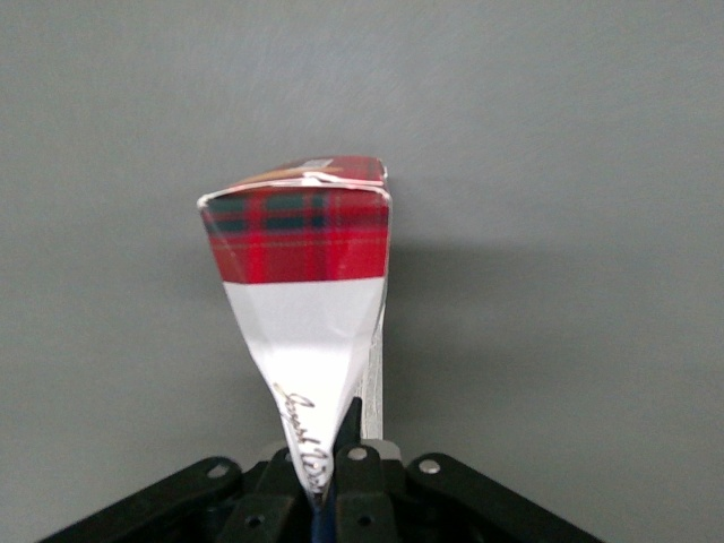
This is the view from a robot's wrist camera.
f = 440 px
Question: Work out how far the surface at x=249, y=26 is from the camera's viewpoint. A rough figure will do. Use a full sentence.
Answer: The surface at x=249, y=26 appears at a camera distance of 21 cm.

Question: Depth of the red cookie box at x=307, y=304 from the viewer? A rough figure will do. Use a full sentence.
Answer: The depth at the red cookie box at x=307, y=304 is 11 cm.

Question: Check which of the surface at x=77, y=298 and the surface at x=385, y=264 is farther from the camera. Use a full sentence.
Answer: Depth comparison of the surface at x=77, y=298 and the surface at x=385, y=264: the farther is the surface at x=77, y=298.

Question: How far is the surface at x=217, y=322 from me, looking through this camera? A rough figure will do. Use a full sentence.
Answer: Looking through the camera, the surface at x=217, y=322 is about 24 cm away.

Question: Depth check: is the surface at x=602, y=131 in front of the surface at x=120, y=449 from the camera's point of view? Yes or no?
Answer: yes

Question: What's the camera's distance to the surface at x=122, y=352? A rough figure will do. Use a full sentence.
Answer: Seen from the camera, the surface at x=122, y=352 lies at a depth of 25 cm.

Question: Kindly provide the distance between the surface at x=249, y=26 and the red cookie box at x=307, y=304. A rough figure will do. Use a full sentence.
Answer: Measured in 3D, the distance from the surface at x=249, y=26 to the red cookie box at x=307, y=304 is 16 cm.

